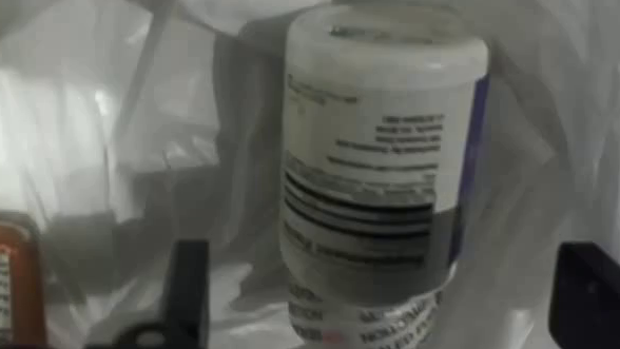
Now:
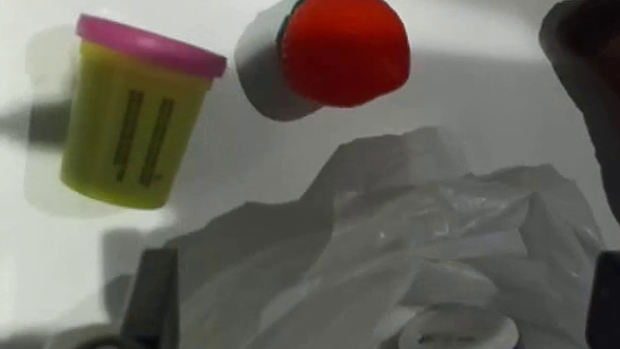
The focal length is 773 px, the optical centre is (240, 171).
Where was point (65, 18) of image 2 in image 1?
out of view
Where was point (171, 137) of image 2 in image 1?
out of view
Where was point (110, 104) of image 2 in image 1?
out of view
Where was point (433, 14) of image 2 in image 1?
out of view
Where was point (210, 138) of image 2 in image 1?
out of view
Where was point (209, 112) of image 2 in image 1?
out of view
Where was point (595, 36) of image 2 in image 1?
out of view
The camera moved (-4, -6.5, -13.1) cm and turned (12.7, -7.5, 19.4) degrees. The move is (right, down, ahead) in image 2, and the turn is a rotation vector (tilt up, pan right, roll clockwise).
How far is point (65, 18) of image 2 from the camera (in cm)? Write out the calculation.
Same point in image 1: out of view, so can't triangulate
Depth by eye ~ 27.6 cm
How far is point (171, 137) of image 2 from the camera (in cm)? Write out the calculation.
Same point in image 1: out of view, so can't triangulate
Depth by eye ~ 25.1 cm
